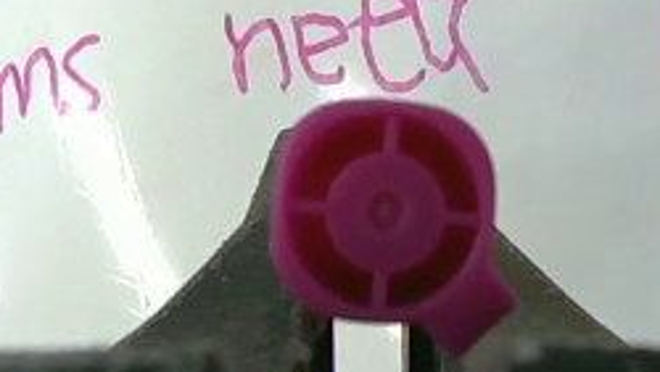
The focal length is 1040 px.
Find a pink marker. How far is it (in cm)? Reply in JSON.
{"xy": [384, 212], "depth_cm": 6.7}
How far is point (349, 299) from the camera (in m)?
0.07
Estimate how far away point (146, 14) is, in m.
0.28
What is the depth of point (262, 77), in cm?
27.5
